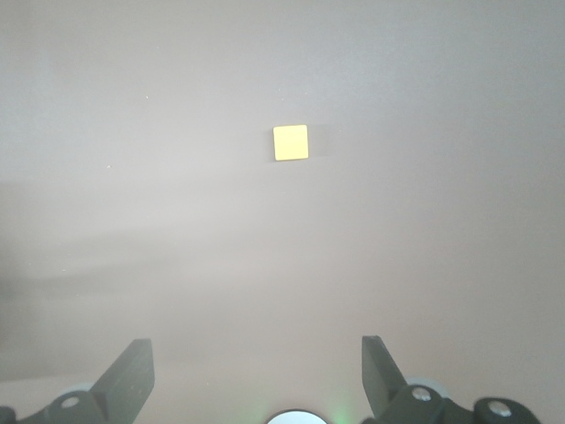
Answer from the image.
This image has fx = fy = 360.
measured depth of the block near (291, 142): 21 inches.
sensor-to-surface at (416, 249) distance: 24 inches.
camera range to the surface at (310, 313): 26 inches.
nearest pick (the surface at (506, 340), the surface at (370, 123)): The surface at (370, 123).
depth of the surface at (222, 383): 27 inches.
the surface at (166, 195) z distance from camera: 24 inches.
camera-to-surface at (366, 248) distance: 24 inches.
